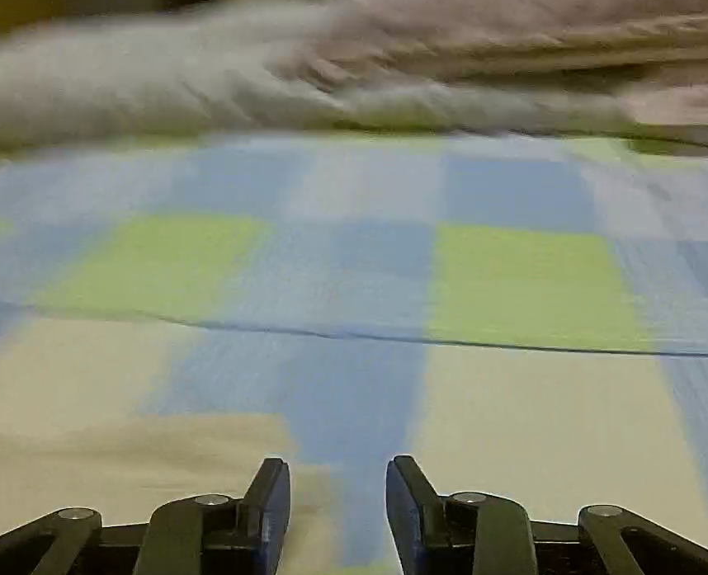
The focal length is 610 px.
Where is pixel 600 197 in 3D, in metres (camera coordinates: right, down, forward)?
(0.234, -0.087, 0.551)

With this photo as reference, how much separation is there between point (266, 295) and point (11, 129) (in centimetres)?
64.0

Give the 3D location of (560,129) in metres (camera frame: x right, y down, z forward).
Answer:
(0.252, -0.193, 0.708)

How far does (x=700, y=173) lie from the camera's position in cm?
59.9

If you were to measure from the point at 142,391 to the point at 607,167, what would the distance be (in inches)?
20.37

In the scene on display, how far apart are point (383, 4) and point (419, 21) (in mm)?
63

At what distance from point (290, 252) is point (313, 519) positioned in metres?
0.274

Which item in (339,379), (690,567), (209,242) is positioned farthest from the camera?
(209,242)

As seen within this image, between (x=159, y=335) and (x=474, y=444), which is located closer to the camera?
(x=474, y=444)

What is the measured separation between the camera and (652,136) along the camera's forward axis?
2.236ft

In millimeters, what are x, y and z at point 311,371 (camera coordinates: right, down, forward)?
(-24, 47, 343)

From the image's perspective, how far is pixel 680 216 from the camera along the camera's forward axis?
51.3 centimetres

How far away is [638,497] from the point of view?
0.242 meters

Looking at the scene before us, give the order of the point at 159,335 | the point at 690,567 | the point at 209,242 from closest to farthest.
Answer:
the point at 690,567, the point at 159,335, the point at 209,242

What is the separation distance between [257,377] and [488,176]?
1.185ft

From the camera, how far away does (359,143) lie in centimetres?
70.5

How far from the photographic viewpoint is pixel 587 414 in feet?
0.971

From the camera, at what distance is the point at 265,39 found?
100.0cm

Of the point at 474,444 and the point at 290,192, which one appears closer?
the point at 474,444

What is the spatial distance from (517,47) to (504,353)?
0.487 m

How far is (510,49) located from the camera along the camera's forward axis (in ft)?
2.273

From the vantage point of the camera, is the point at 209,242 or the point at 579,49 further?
the point at 579,49

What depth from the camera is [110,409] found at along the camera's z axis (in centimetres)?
31.8
